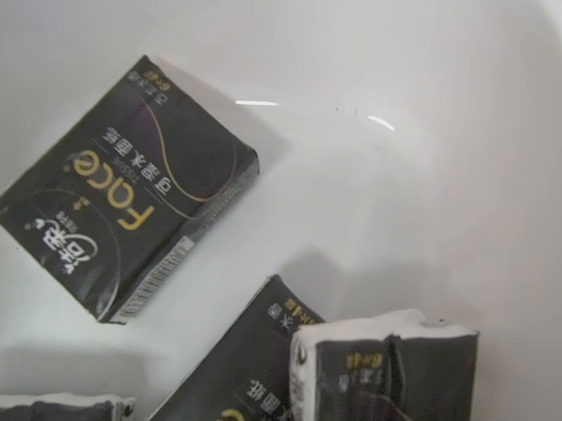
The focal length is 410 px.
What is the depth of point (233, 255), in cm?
13.5
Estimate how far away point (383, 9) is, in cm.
10.8
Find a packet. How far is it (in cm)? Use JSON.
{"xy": [113, 204], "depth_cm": 11.6}
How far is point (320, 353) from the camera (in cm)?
8.0
